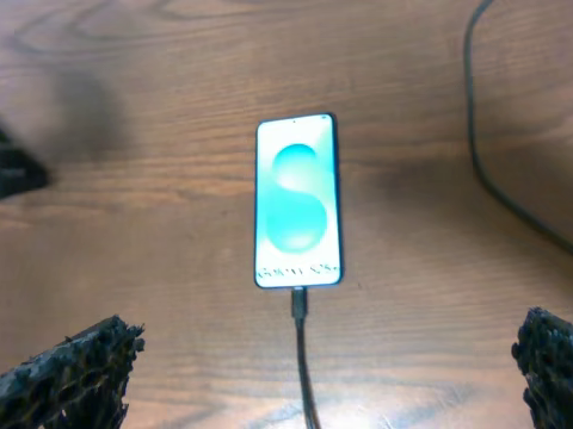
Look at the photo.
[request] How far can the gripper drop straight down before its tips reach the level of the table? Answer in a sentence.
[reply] The fingertips are 22.2 cm off the table.
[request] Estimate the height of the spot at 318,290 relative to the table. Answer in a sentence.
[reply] Relative to the table, the height of the spot at 318,290 is 0.0 cm.
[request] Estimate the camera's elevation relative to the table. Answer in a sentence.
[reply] The lens's height over the table is 32.1 cm.
